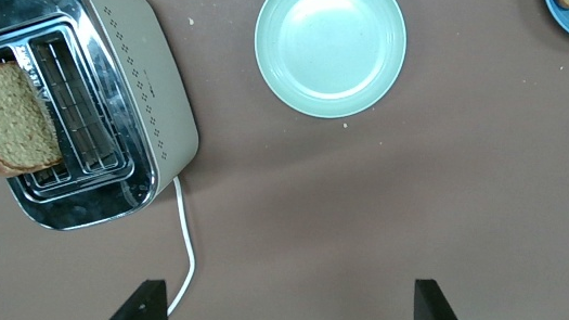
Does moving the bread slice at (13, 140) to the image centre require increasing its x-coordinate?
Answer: yes
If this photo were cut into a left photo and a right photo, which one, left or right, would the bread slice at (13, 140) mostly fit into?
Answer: left
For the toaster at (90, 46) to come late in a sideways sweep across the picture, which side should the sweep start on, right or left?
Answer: right
